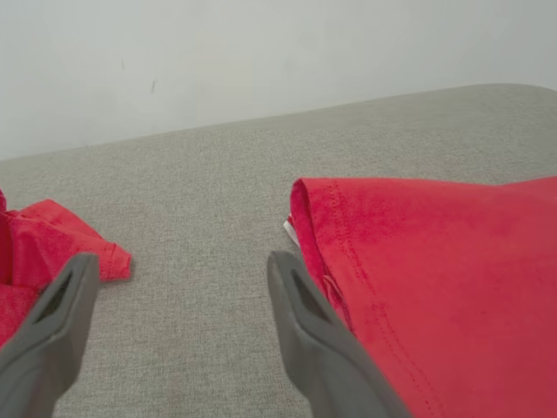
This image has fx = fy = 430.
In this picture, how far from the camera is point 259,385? 202 millimeters
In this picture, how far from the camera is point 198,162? 361 millimeters
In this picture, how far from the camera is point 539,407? 173 millimeters
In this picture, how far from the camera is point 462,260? 218 millimeters
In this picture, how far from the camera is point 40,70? 505 millimeters
